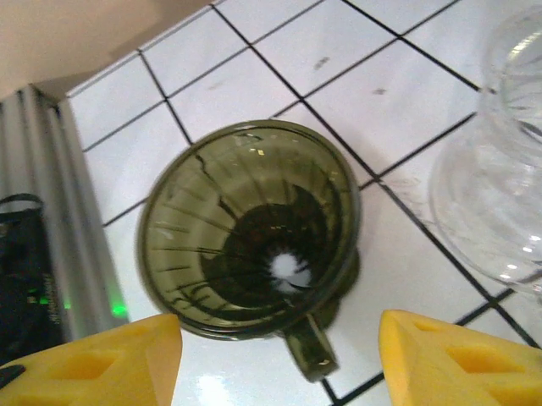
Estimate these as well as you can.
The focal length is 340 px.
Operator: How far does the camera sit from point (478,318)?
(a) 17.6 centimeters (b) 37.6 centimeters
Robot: a
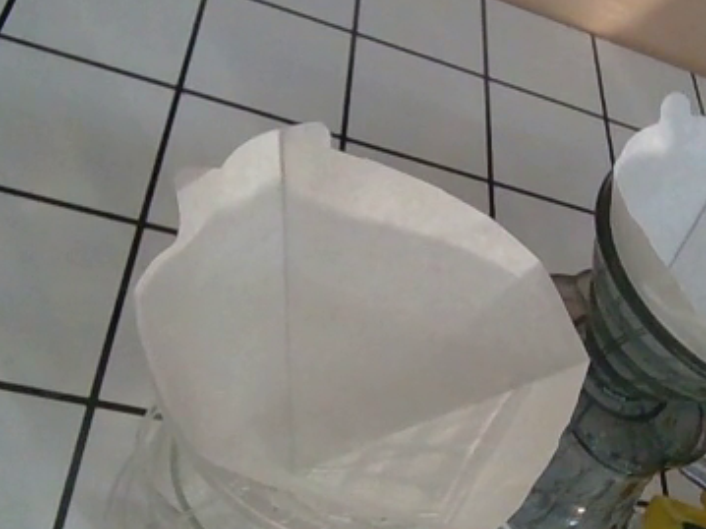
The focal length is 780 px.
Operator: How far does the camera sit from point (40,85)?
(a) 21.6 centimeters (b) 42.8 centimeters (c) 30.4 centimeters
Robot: b
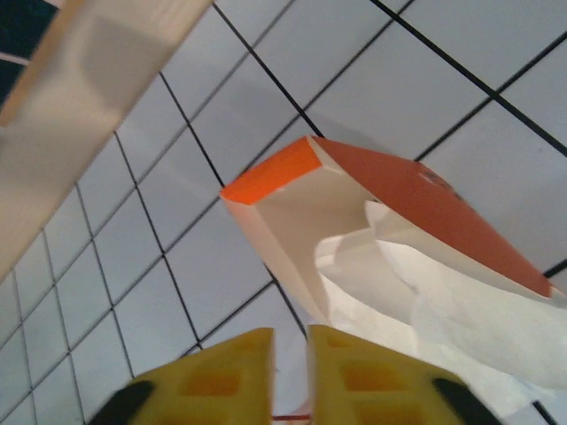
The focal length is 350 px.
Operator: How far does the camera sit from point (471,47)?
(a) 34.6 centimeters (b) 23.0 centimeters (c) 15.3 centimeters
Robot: b
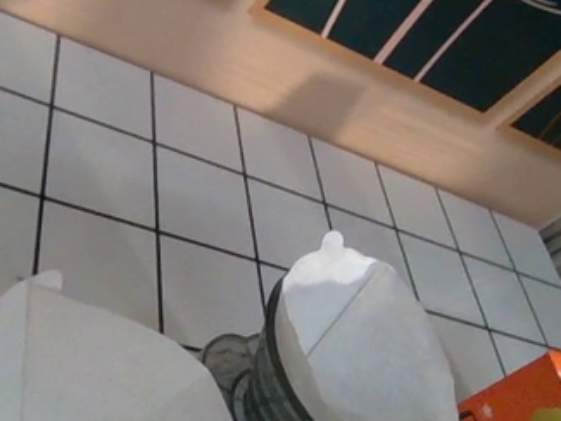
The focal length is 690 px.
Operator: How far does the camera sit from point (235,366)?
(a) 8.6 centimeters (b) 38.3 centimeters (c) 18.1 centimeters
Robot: b
